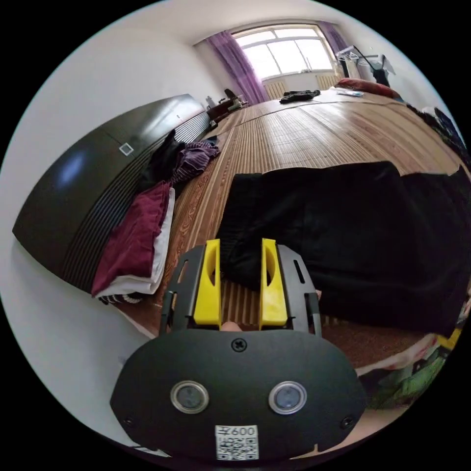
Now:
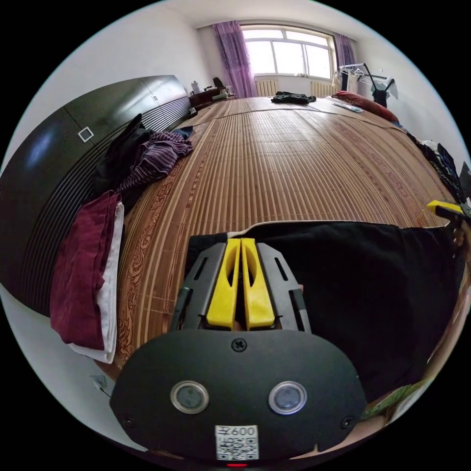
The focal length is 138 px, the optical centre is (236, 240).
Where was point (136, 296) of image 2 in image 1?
[184, 244]
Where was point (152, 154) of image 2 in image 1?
[190, 158]
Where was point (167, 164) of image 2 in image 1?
[202, 164]
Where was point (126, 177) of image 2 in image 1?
[170, 177]
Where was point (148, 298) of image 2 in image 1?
[194, 241]
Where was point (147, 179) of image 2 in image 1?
[188, 176]
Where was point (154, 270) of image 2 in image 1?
[199, 224]
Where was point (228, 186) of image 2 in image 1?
[249, 169]
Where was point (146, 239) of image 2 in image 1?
[193, 210]
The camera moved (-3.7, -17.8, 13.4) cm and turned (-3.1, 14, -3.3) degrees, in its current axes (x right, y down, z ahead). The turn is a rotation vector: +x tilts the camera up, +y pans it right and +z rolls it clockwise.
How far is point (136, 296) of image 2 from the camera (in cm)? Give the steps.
In image 1: (184, 244)
Lens distortion: too large to triangulate
Depth by eye ≈ 29.8 cm
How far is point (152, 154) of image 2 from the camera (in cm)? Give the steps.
In image 1: (190, 158)
Lens distortion: too large to triangulate
Depth by eye ≈ 51.4 cm
